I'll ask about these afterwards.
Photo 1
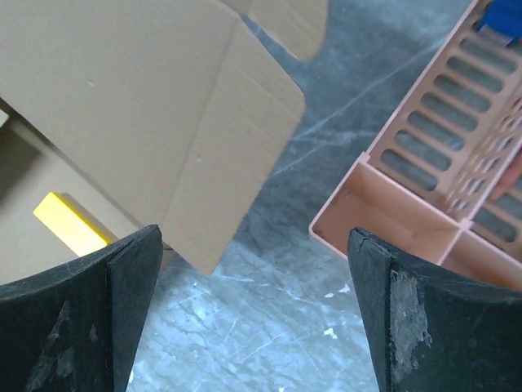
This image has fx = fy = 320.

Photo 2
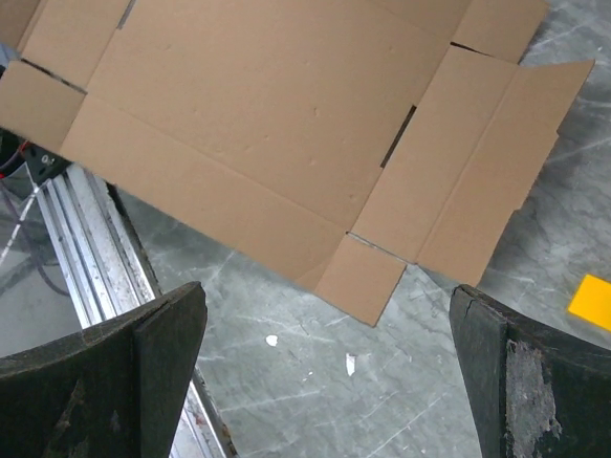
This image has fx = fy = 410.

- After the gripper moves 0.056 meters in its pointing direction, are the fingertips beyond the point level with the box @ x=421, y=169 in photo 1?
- no
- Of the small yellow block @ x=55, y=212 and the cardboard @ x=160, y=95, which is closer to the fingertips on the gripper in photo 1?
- the cardboard
